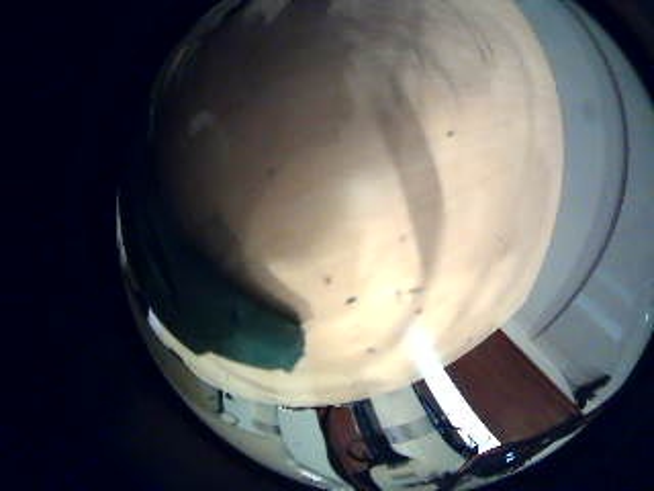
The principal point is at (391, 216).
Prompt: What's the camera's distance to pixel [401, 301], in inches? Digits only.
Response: 2.9

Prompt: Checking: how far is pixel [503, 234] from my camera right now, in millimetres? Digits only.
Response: 88

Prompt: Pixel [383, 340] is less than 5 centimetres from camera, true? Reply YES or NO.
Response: NO

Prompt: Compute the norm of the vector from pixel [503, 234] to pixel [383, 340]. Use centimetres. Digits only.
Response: 10.6

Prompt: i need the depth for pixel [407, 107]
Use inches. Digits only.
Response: 1.7

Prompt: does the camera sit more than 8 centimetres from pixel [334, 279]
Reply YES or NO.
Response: NO

